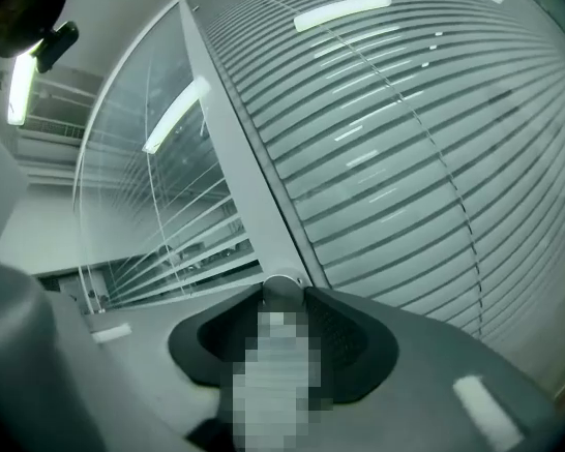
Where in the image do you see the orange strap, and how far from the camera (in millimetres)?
not in the image
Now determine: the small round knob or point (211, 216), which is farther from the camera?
point (211, 216)
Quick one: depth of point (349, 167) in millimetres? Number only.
130
